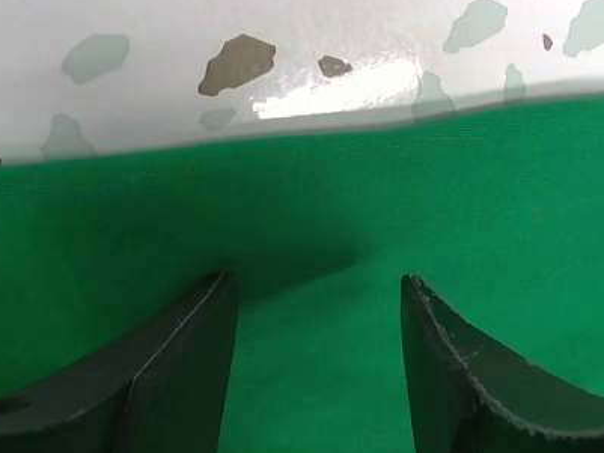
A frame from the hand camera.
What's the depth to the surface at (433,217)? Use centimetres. 16.8 centimetres
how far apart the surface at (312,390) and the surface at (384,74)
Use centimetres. 9.6 centimetres
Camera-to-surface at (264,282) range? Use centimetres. 15.7 centimetres
